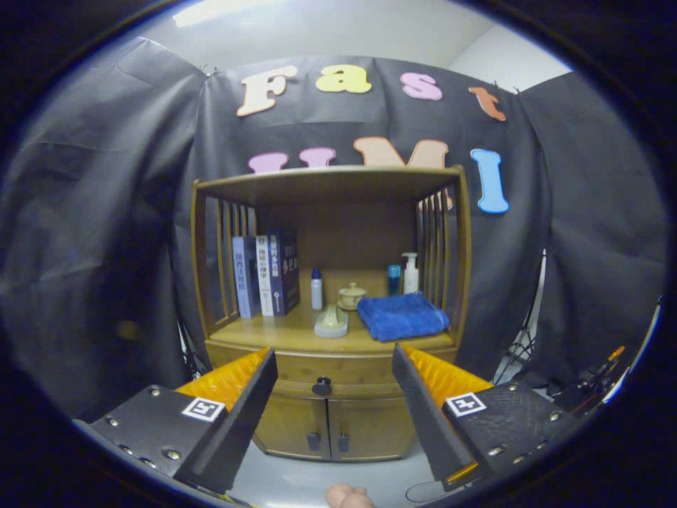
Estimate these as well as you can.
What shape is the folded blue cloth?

Roughly rectangular

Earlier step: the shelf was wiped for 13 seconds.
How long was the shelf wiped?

13 seconds

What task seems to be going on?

Handling or tidying items on a shelf

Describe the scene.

Two black and orange gripper jaws reach toward a wooden cabinet with an open shelf holding books, bottles, a small lidded pot and a folded blue cloth. Black sheeting hangs behind it, decorated with large colourful letters. Below the shelf are a drawer and two cupboard doors.

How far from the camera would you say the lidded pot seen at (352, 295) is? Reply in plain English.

The estimated depth of the lidded pot seen at (352, 295) from the camera is 0.633 m.

